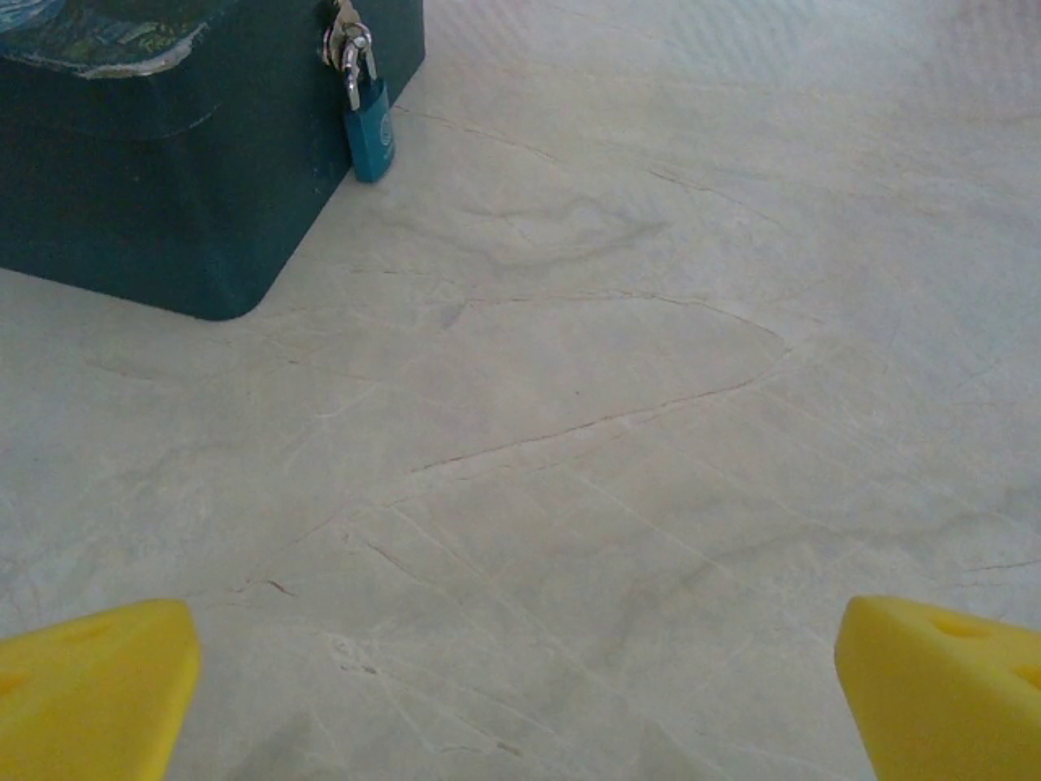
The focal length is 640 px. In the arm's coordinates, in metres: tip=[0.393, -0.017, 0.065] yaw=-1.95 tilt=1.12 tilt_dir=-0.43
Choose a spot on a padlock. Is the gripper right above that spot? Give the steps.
Padlock: pixel (368, 122)
Going straight down, the gripper lands at: (493, 706)
Error right in the picture: about -0.044 m
Error up in the picture: about 0.167 m
Picture right, in the arm's axes = (cos(yaw), sin(yaw)) = (cos(-1.95), sin(-1.95)) = (-0.370, -0.929)
Picture up, in the arm's axes = (-sin(yaw), cos(yaw)) = (0.929, -0.370)
Move = error right * picture right + error up * picture up = -0.044 * (-0.370, -0.929) + 0.167 * (0.929, -0.370) = (0.171, -0.021) m
Target = tip + move = (0.393, -0.017) + (0.171, -0.021) = (0.564, -0.038) m
Distance to move = sqrt(0.171^2 + (-0.021)^2) = 0.172 m
Lined up (within 0.02 m)? 0.172 >= 0.02, so no
